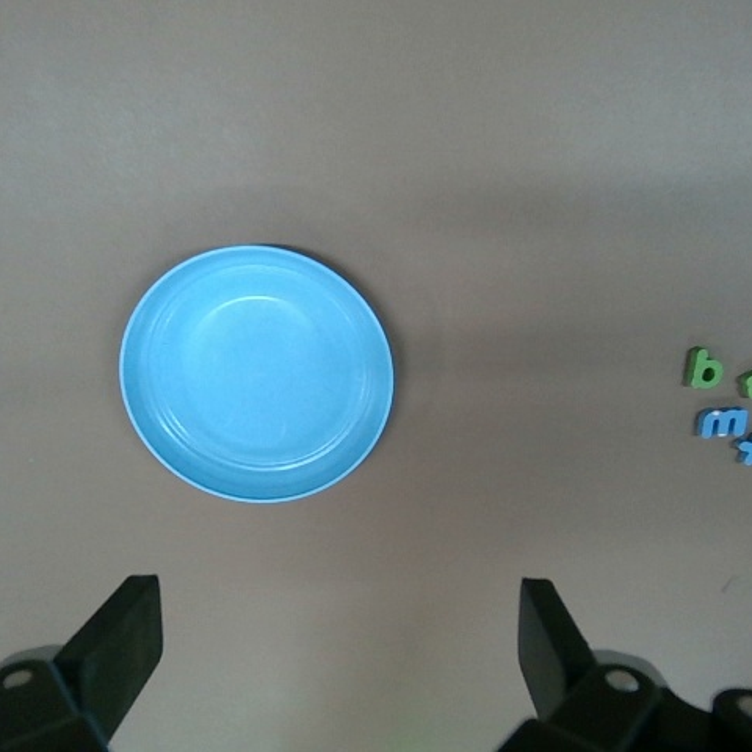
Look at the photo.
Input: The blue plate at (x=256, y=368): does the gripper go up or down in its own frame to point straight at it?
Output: Up
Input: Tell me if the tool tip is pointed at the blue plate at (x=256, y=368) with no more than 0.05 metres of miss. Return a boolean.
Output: False
